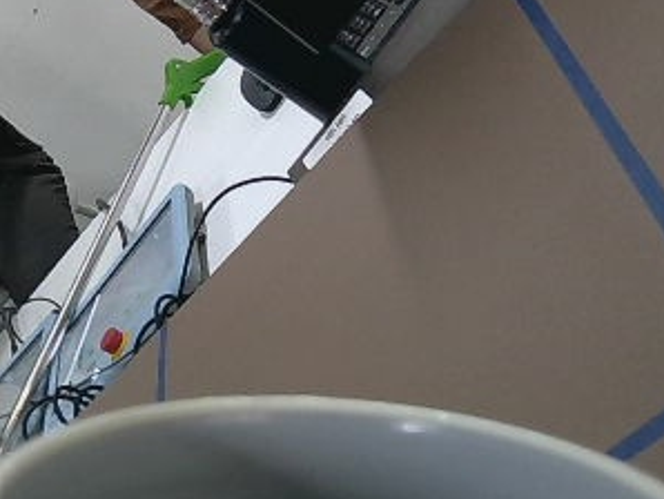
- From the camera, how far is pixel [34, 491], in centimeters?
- Around 12.5 cm.
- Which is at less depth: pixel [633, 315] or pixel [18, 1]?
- Pixel [633, 315].
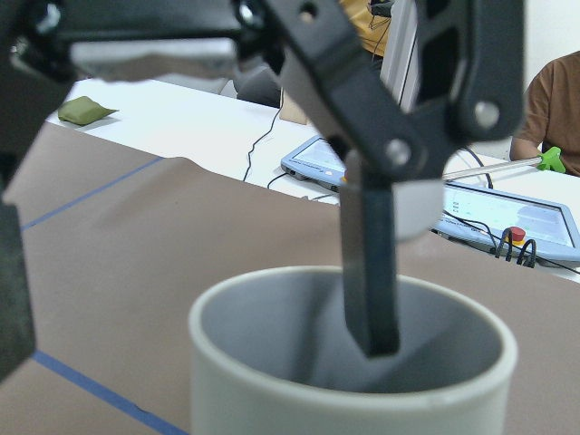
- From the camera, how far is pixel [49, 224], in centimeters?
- Around 55.6 cm.
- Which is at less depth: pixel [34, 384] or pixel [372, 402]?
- Pixel [372, 402].
